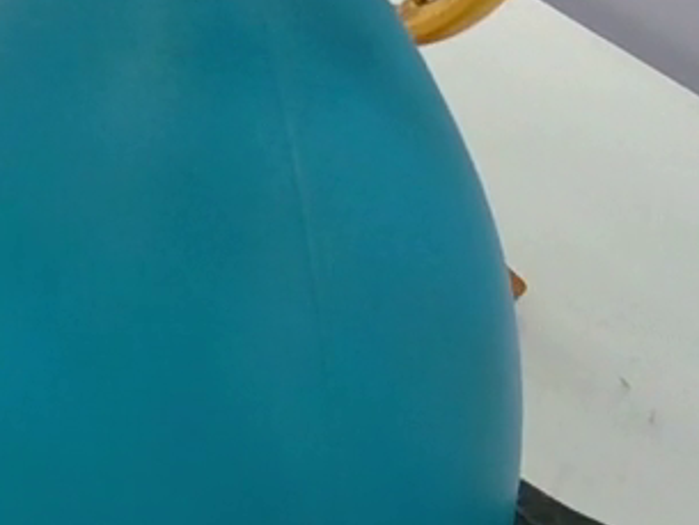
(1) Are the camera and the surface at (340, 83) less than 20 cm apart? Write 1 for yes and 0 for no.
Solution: 1
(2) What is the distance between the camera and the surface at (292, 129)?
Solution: 7.1 cm.
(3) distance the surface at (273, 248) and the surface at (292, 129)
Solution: 0.9 cm.
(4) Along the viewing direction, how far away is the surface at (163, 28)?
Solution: 7.0 cm.
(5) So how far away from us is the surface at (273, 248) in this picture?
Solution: 7.0 cm.
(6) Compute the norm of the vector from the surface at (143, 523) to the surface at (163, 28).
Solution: 3.5 cm.
